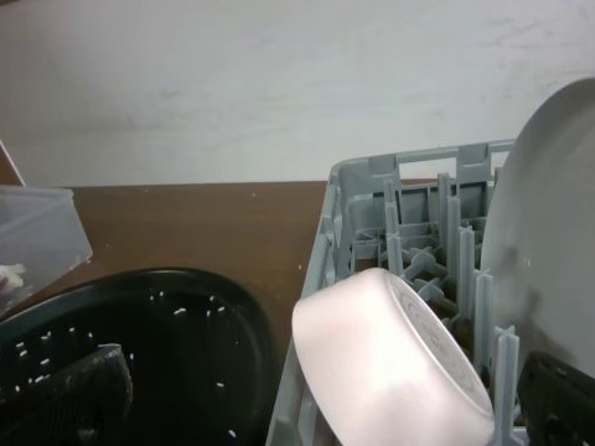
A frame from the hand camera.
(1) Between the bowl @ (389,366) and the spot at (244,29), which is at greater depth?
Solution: the spot at (244,29)
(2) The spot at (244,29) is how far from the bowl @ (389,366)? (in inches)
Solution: 22.8 inches
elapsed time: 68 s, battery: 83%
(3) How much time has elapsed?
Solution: The elapsed time is 68 s.
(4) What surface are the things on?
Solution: They are on a brown surface in front of a pale wall.
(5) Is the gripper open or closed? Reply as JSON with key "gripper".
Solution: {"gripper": "open"}
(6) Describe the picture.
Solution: A white cup or bowl lies tilted in a grey dish rack beside a large white plate-like dish, with a round black tray or pan and a clear plastic container to the left.
